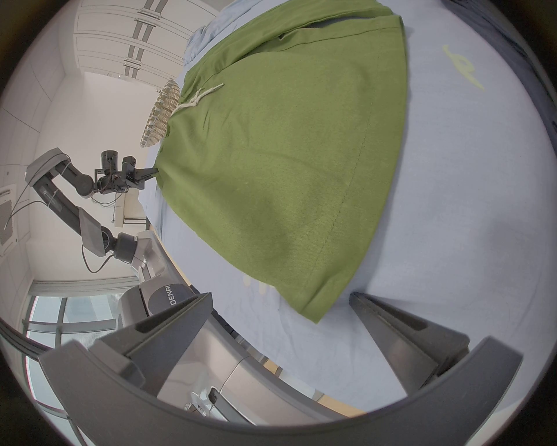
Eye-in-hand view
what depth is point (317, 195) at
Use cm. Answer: roughly 8.8 cm
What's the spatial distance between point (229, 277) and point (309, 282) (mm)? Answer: roughly 87 mm
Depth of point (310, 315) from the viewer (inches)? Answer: roughly 3.4 in
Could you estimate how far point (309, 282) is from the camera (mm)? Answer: roughly 87 mm
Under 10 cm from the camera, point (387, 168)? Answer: yes
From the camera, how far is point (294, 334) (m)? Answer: roughly 0.094 m
